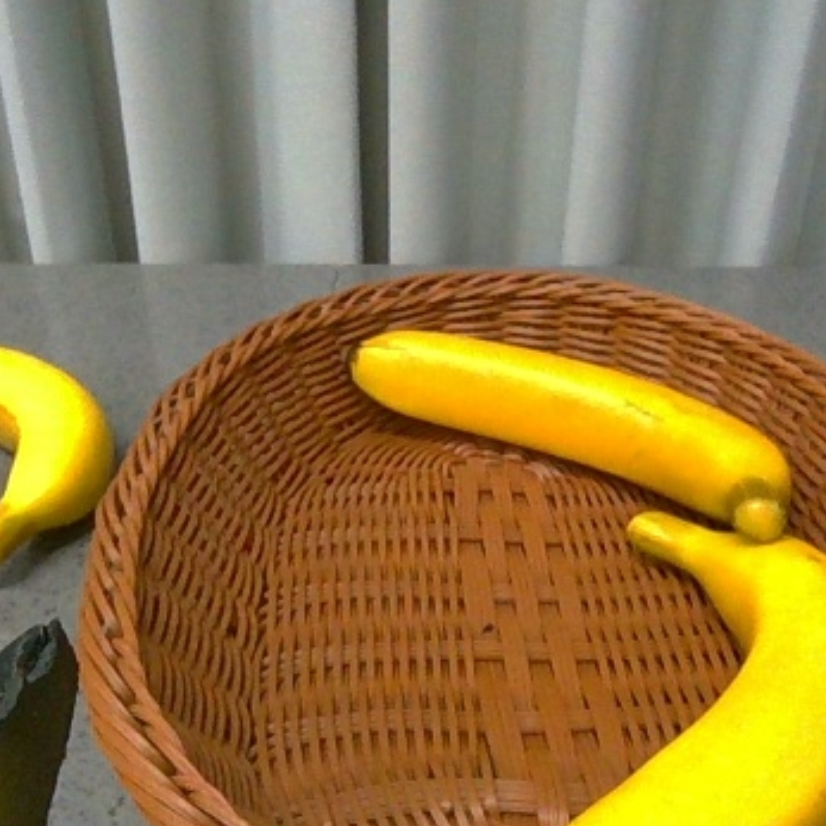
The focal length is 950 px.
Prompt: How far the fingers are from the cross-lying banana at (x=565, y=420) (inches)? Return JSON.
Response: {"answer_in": 11.6}

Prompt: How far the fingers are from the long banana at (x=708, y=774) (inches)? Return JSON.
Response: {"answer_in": 6.2}

